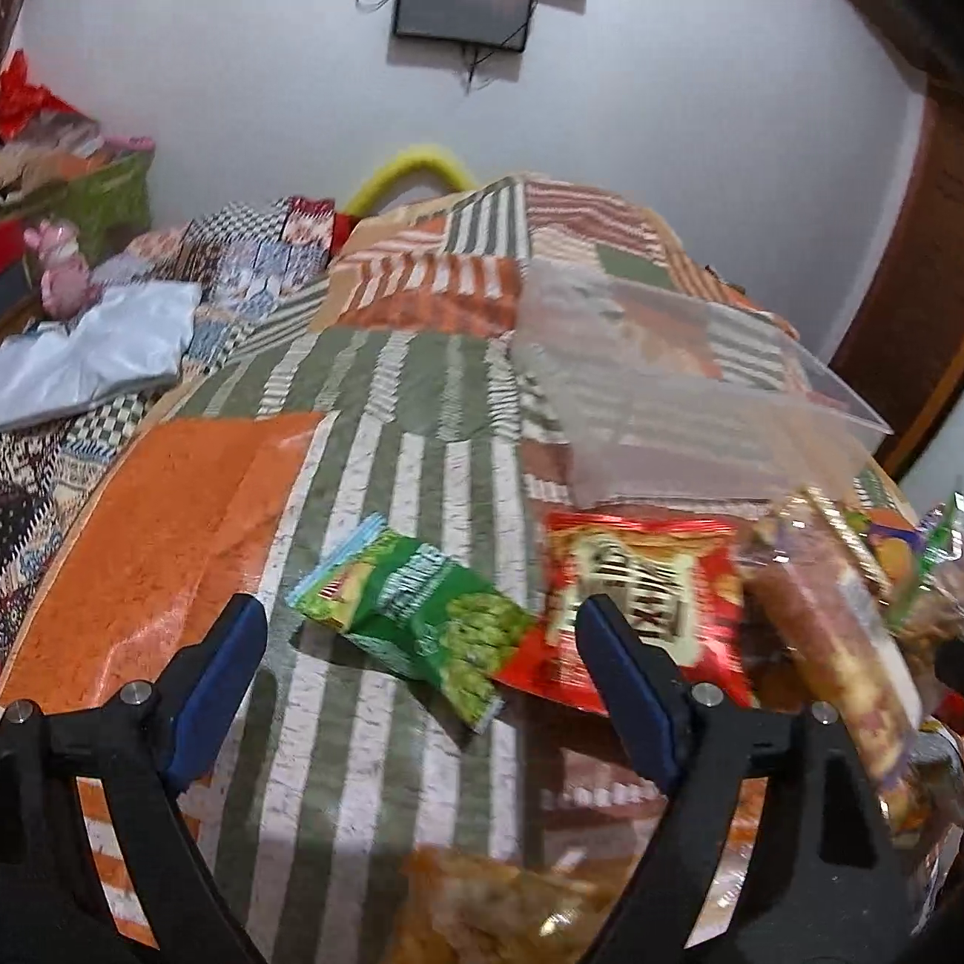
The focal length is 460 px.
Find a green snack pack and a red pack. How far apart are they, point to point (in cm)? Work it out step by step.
Green snack pack: pixel (389, 590), depth ≈ 14.1 cm
Red pack: pixel (669, 574), depth ≈ 14.4 cm
Difference in the image plane ≈ 9.9 cm
Depth difference = 14.4 − 14.1 = 0.3 cm
Total distance = √(difference in the image plane² + depth difference²) = √(9.9² + 0.3²) = 9.9 cm
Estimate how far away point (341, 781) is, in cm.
11.8
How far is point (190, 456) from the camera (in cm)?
20.9
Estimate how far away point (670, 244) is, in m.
0.572
